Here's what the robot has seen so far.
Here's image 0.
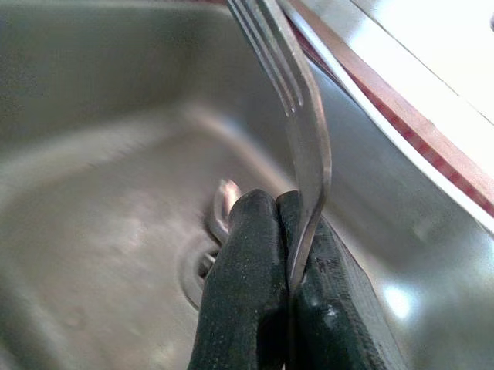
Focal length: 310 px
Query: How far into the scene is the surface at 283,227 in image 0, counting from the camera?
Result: roughly 7.4 cm
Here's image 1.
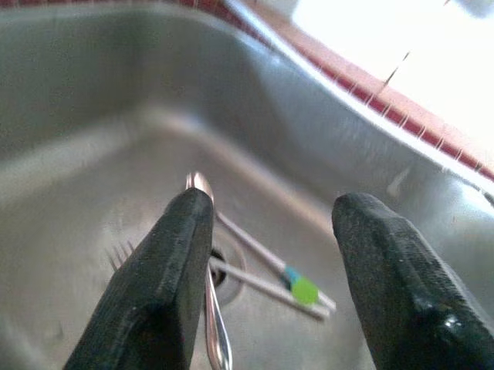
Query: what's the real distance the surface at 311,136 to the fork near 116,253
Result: roughly 22.4 cm
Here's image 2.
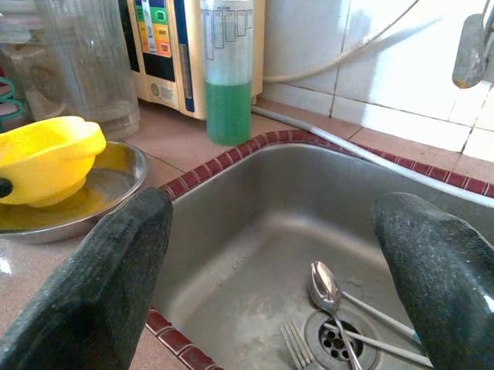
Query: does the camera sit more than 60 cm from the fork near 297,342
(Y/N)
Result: N
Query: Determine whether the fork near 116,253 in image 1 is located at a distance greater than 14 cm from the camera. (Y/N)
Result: Y
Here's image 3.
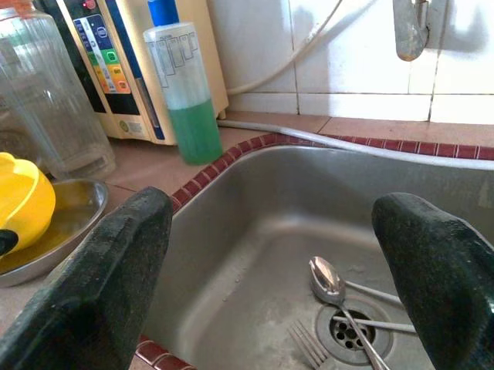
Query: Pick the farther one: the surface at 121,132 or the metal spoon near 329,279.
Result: the surface at 121,132
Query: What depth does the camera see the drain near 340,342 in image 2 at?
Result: roughly 35.8 cm
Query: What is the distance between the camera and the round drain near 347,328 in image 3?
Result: roughly 36.2 cm
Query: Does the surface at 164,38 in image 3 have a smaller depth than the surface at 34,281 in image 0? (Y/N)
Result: N
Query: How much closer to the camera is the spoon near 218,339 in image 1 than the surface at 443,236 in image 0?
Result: 3.9 cm
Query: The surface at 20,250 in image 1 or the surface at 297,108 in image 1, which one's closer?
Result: the surface at 20,250 in image 1
